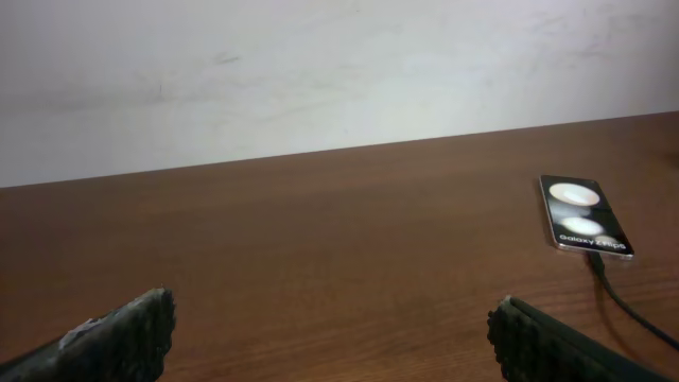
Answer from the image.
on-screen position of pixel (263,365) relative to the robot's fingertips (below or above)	Below.
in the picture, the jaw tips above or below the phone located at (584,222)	Below.
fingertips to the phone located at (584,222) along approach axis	27.0cm.
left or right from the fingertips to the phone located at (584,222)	Right.
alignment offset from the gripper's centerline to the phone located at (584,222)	Right: 28.3cm; down: 13.4cm.
